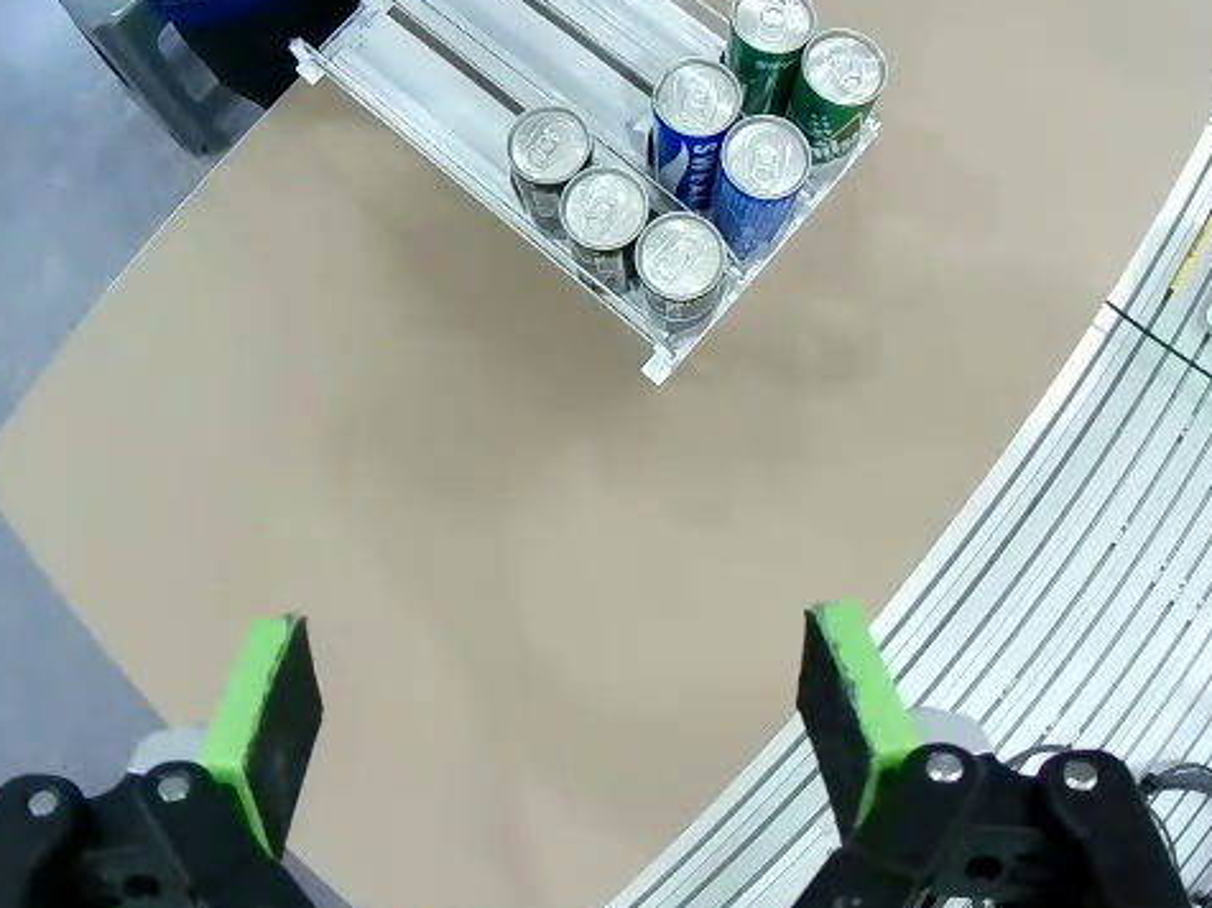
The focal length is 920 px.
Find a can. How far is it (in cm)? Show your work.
Pixel: (769, 154)
Endpoints: (720, 175), (795, 200)
Size in pixels = √((795 − 720)² + (200 − 175)²) = 79 px
Actual size ≈ 4.5 cm
Distance from the camera = focal length × actual size ÷ size in pixels = 920 × 4.5 ÷ 79 = 52.4 cm
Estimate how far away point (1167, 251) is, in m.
0.737
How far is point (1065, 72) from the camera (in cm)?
64.4
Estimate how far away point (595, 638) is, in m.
0.601
